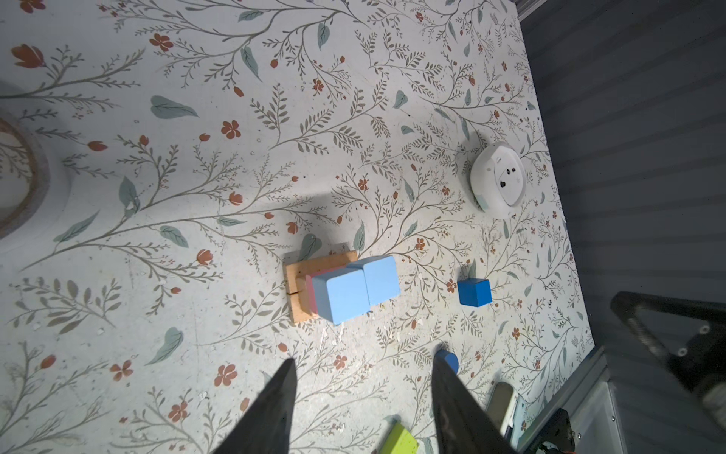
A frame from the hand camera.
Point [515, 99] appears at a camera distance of 49.7 cm.
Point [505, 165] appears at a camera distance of 38.4 cm.
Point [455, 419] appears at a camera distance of 7.1 cm.
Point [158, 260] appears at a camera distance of 19.9 cm.
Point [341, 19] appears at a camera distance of 31.2 cm.
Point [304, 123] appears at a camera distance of 27.3 cm.
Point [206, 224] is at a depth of 21.8 cm.
